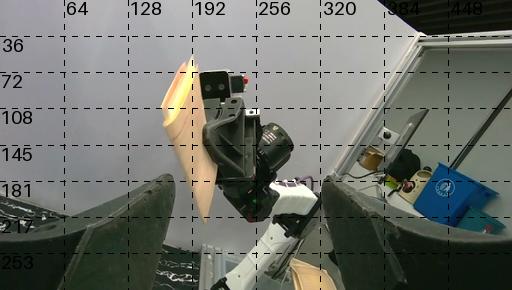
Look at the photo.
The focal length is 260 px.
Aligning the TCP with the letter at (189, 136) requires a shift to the left.
